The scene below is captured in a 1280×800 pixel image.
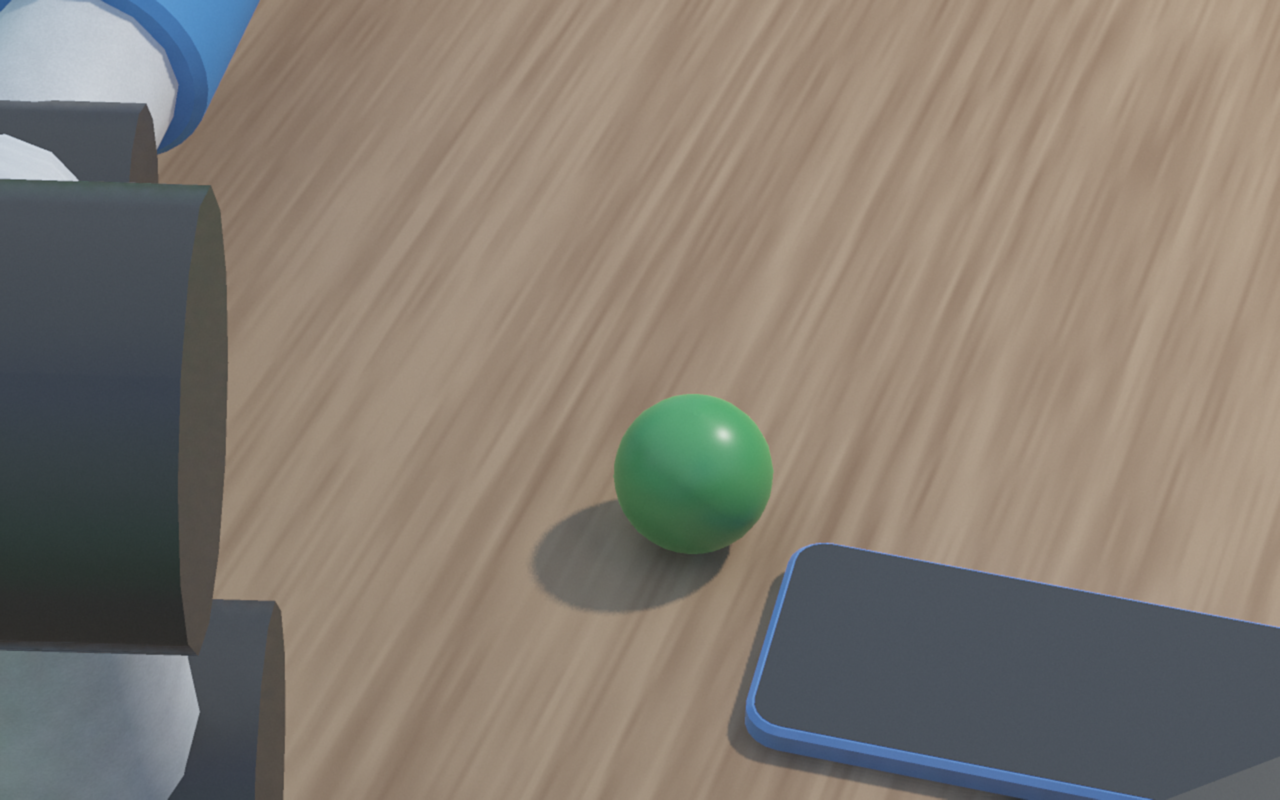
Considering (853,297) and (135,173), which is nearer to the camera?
(135,173)

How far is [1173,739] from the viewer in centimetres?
87.0

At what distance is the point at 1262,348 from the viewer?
1005mm

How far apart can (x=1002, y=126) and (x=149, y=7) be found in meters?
0.289

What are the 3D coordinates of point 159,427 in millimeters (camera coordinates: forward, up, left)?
(499, -4, 70)

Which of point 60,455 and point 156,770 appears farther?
point 156,770

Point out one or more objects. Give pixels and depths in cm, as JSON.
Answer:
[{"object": "ball", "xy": [693, 473], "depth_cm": 89.9}]

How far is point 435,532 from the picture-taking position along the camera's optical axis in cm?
93.0

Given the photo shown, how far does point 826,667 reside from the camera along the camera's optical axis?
2.902 ft

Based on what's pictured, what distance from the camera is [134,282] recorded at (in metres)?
0.504

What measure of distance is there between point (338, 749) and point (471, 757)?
3.4 cm

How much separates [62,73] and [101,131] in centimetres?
3.7

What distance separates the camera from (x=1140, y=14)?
44.82 inches

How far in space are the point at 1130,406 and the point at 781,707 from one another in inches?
6.69

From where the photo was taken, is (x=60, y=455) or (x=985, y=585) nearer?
(x=60, y=455)

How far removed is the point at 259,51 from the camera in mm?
1102

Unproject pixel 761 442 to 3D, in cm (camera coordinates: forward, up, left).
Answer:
(91.2, -1.1, -3.2)

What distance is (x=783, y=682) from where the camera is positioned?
88.0cm
